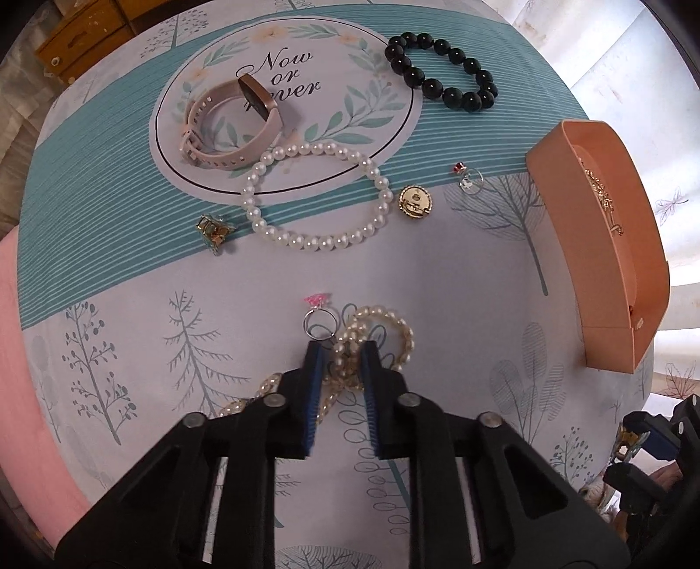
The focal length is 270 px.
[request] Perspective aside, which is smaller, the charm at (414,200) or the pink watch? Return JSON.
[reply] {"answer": "charm"}
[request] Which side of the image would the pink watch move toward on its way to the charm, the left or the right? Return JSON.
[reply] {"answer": "right"}
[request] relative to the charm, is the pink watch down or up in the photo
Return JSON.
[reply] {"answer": "up"}
